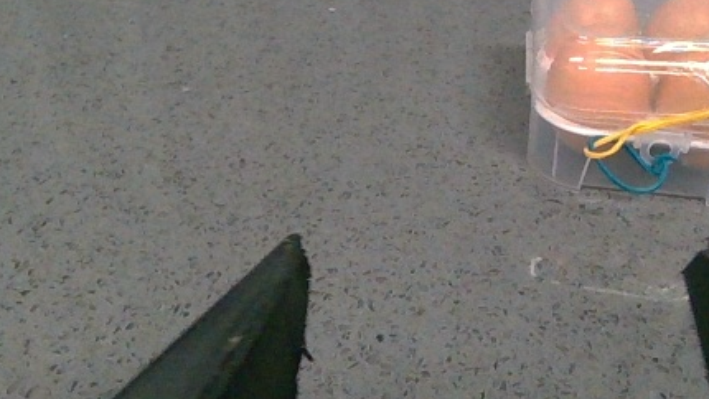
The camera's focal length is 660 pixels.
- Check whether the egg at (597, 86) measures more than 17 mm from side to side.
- Yes.
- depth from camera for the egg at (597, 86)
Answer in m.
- About 0.249 m.
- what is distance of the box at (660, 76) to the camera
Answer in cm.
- The depth is 24.9 cm.
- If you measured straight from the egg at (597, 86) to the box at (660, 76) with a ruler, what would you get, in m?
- It's about 0.024 m.
